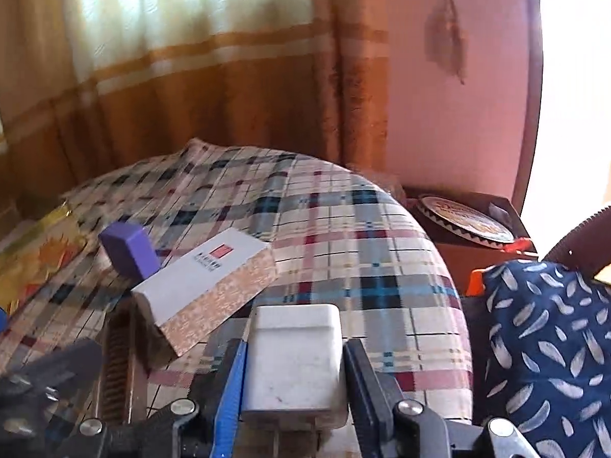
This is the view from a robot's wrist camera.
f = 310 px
Which one is deeper in the image, the purple box at 126,243 or the white charger at 294,377? Answer: Of the white charger at 294,377 and the purple box at 126,243, the more remote from the camera is the purple box.
will need to grip the white charger at 294,377, how wide is it Answer: Measured across, the white charger at 294,377 comes to 3.4 cm.
